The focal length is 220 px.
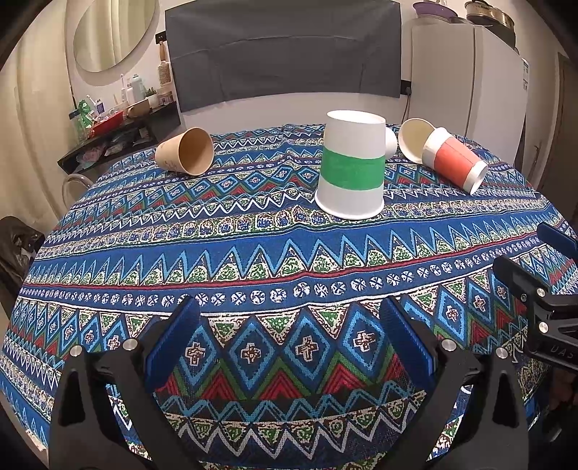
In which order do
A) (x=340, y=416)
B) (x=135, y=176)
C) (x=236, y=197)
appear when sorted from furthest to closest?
(x=135, y=176) > (x=236, y=197) > (x=340, y=416)

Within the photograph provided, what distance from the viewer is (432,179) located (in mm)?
266

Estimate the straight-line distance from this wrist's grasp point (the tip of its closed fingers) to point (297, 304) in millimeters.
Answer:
19

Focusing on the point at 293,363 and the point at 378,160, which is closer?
the point at 293,363

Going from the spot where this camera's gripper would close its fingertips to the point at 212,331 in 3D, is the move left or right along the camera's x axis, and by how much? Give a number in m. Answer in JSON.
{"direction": "left", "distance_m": 0.049}

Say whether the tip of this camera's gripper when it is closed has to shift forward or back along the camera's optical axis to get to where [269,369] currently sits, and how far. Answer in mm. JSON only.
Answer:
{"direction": "back", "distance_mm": 19}

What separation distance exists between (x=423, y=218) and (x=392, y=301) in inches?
5.76

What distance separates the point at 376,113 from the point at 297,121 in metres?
0.44

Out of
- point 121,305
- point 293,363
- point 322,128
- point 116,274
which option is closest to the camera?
point 293,363

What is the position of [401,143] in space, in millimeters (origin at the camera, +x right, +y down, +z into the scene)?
(188, -153, 312)

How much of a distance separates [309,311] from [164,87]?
119.0 centimetres

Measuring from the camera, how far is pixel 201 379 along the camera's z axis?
106 mm

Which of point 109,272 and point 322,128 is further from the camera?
point 322,128

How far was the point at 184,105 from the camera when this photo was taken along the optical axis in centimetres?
88.9

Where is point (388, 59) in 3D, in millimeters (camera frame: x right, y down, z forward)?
(515, -908, 790)

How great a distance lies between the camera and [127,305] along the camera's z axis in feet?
0.47

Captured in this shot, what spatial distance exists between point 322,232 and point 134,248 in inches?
7.51

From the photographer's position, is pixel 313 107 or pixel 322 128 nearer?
pixel 322 128

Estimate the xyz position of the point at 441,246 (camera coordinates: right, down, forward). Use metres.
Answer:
(0.145, 0.010, 0.173)

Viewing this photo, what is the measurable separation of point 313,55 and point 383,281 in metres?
1.08

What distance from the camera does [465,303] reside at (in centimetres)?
12.7

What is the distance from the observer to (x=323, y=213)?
0.706 feet

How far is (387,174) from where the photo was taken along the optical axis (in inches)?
10.82

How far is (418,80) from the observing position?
0.81 meters

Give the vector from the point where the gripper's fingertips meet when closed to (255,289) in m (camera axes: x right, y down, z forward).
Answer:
(-0.023, 0.004, 0.025)

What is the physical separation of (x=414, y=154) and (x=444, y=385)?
0.36 meters

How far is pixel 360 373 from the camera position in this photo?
0.346 feet
